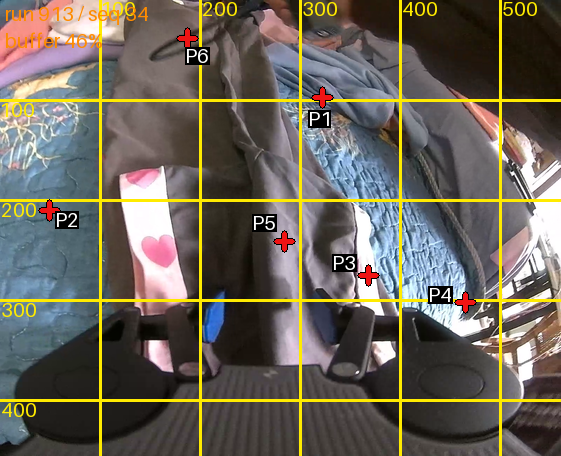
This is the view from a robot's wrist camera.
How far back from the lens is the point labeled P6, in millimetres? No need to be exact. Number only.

241

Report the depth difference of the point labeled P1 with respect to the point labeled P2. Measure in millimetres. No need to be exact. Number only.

231

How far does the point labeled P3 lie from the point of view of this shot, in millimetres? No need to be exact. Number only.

203

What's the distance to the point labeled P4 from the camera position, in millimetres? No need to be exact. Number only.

356

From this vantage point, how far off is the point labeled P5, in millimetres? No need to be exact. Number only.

165

